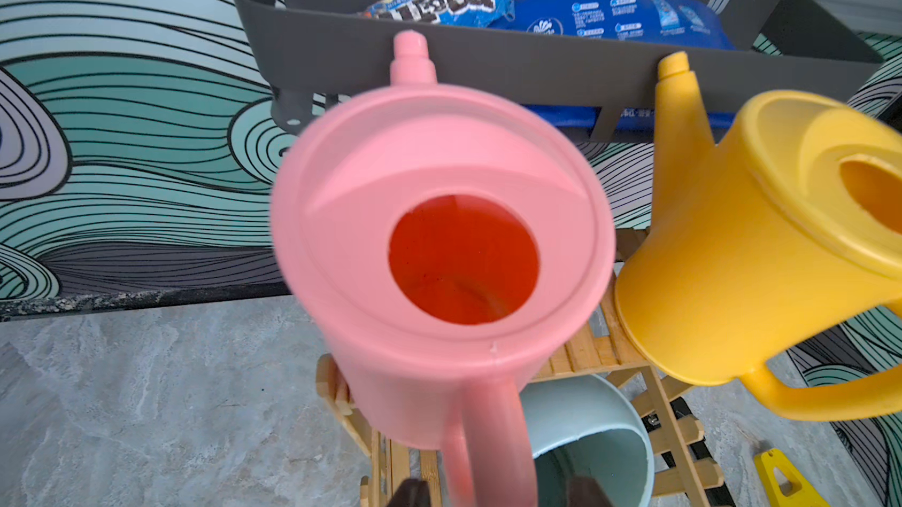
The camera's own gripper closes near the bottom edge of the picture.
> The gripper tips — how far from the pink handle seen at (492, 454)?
Around 0.017 metres, I'd say.
